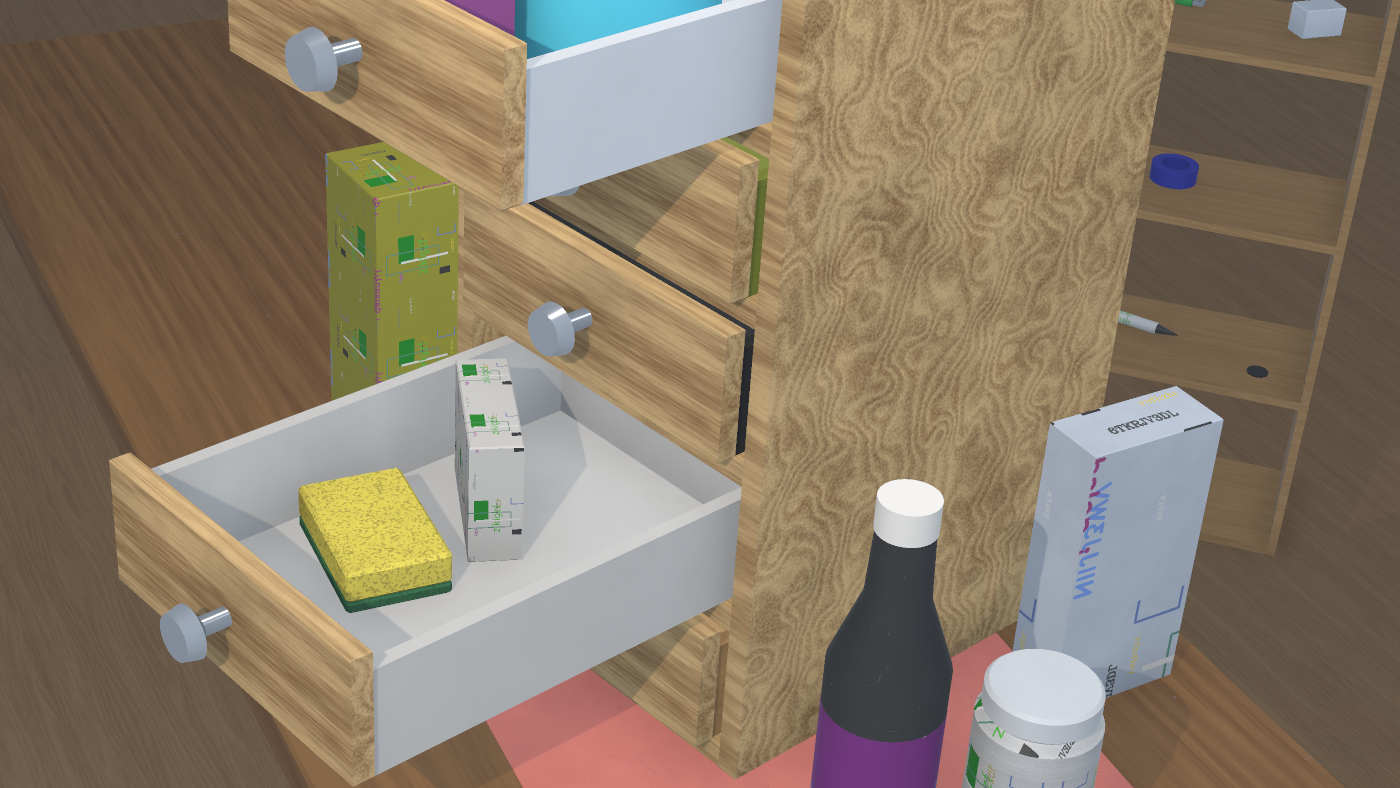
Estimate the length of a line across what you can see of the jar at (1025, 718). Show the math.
Actual size ≈ 6.1 cm
Endpoints: (973, 717), (1104, 721)
Size in the image = √((1104 - 973)² + (721 - 717)²) = 131 px
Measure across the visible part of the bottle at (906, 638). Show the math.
Actual size ≈ 4.9 cm
Endpoints: (838, 630), (945, 643)
Size in the image = √((945 - 838)² + (643 - 630)²) = 108 px
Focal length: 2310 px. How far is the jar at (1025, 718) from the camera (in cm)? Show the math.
Distance from the camera = focal length × actual size / size in the image = 2310 × 6.1 / 131 = 107.6 cm
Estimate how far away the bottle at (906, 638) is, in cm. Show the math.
Distance from the camera = focal length × actual size / size in the image = 2310 × 4.9 / 108 = 104.8 cm
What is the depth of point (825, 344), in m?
1.106
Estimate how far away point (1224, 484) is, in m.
2.753
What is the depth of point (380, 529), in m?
1.165
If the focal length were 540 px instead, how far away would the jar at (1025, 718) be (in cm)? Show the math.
Distance from the camera = focal length × actual size / size in the image = 540 × 6.1 / 131 = 25.1 cm
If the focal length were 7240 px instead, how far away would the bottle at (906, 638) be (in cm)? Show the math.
Distance from the camera = focal length × actual size / size in the image = 7240 × 4.9 / 108 = 328.5 cm
